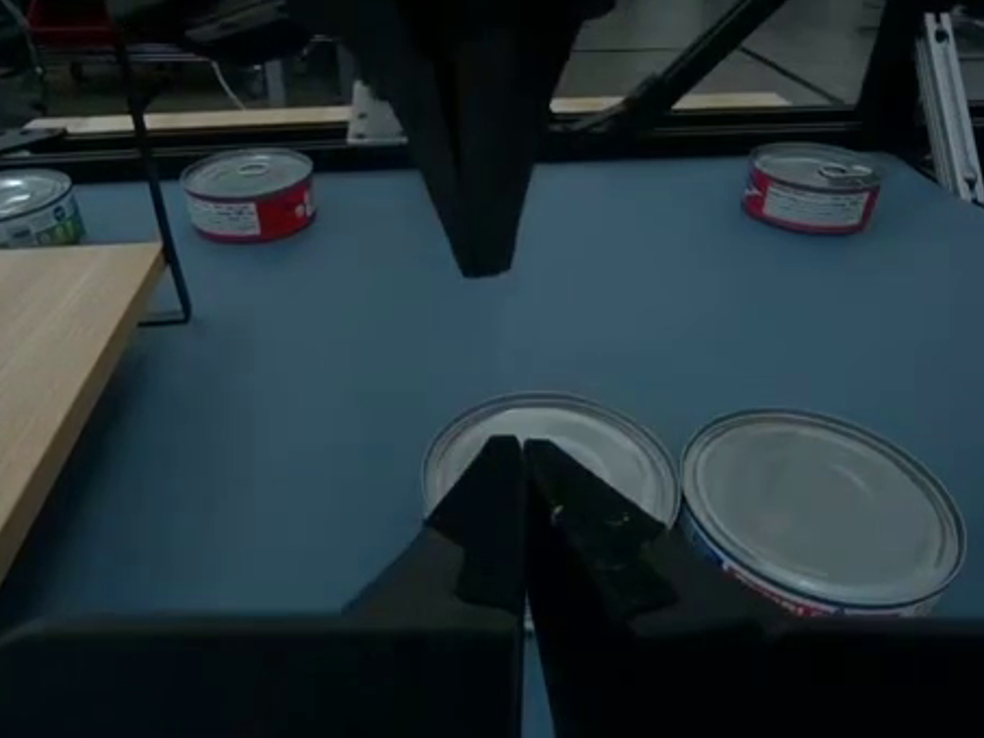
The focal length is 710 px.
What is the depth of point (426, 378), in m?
0.337
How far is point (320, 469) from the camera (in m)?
0.286
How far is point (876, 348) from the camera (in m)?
0.355
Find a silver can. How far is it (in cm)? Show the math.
Position in the image: (822, 517)
Edges: (685, 513), (959, 513)
Span in the image = 959 - 685 = 274 px
Real span ≈ 8.8 cm
Distance from the camera = focal length × real span / span in the image = 710 × 8.8 / 274 = 22.8 cm
